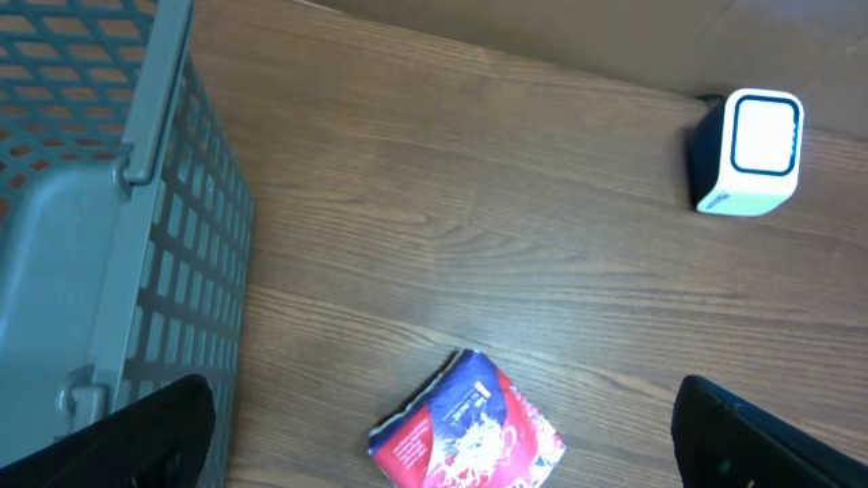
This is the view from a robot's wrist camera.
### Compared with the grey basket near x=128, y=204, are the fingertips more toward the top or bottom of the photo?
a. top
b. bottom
b. bottom

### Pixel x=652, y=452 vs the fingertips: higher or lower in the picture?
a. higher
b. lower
b. lower

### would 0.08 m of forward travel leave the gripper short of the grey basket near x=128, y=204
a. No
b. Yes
b. Yes

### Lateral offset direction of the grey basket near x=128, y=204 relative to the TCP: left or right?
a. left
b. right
a. left

